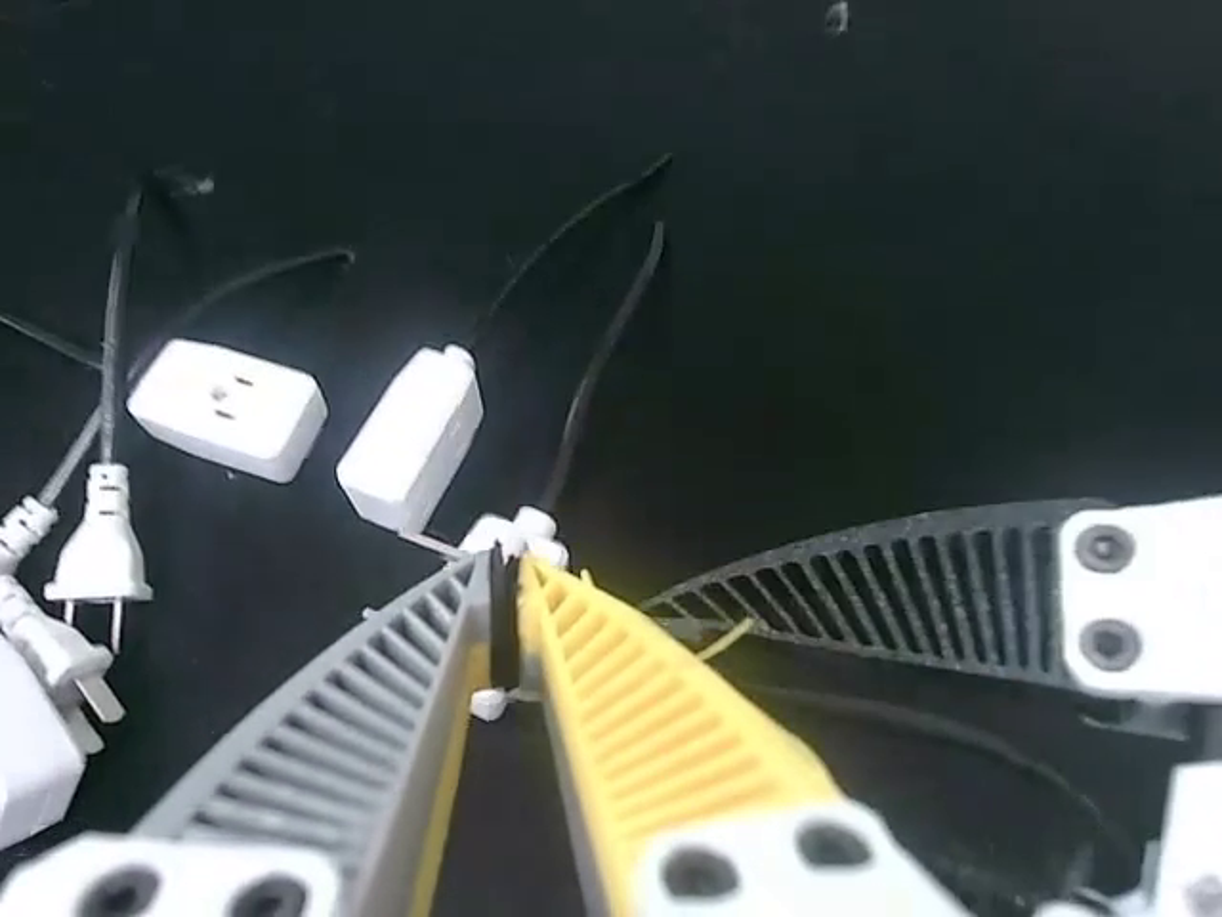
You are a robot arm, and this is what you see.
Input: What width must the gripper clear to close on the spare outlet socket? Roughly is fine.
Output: About 33 mm.
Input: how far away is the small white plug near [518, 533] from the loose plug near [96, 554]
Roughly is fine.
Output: About 113 mm.
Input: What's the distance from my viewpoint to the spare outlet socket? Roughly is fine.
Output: About 253 mm.
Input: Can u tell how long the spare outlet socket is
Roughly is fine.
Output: About 53 mm.
